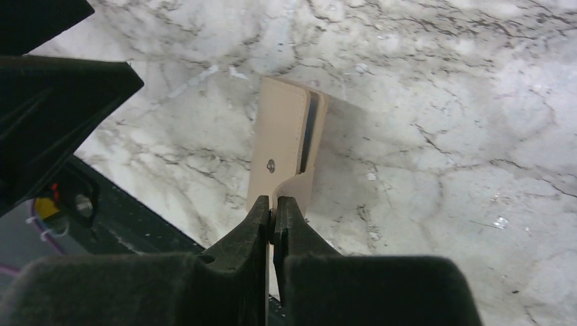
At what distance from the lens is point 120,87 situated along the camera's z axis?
0.139 meters

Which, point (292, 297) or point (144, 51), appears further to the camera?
point (144, 51)

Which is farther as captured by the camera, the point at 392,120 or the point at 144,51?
the point at 144,51

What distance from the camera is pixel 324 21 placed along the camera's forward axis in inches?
7.65

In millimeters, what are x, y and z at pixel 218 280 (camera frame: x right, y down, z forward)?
(-10, 16, 42)

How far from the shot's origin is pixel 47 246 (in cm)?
43.8

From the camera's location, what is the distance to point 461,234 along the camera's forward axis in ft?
0.631

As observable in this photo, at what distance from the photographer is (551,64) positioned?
152mm

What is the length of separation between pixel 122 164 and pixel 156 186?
0.172 ft

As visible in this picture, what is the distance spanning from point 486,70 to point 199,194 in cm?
24.5

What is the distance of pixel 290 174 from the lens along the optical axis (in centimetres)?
18.2

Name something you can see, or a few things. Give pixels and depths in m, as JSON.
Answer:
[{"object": "card holder", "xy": [279, 136], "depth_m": 0.188}]

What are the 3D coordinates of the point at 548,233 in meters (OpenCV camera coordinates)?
(0.152, 0.040, 0.172)

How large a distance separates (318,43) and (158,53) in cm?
15.0

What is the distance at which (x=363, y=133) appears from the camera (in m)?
0.202

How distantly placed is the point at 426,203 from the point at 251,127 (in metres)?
0.142

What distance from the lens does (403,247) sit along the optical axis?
211mm

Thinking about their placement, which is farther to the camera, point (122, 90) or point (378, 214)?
point (378, 214)
